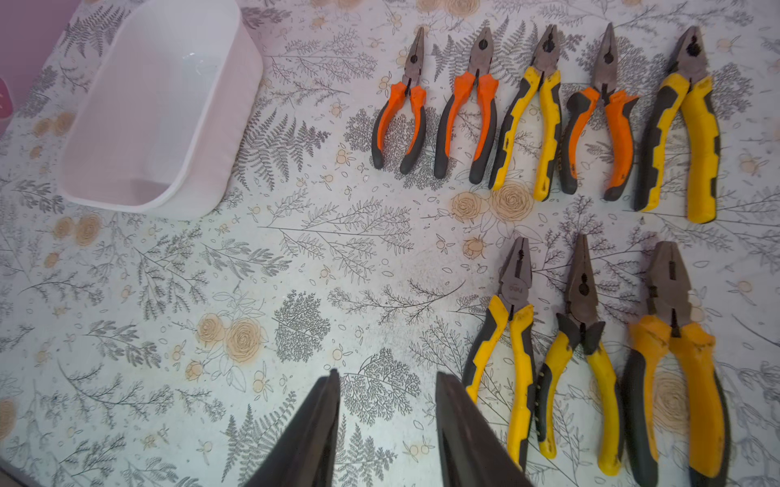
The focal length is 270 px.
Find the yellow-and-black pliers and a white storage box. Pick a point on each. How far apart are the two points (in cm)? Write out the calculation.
Yellow-and-black pliers: pixel (510, 310), depth ≈ 22.3 cm
White storage box: pixel (152, 143), depth ≈ 35.6 cm
Gap in the image plane ≈ 43.7 cm
Depth gap = 35.6 - 22.3 = 13.3 cm
Distance = √(gap in the image plane² + depth gap²) = √(43.7² + 13.3²) = 45.7 cm
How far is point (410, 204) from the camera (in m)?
0.28
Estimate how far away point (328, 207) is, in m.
0.29
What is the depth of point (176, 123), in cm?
36.1
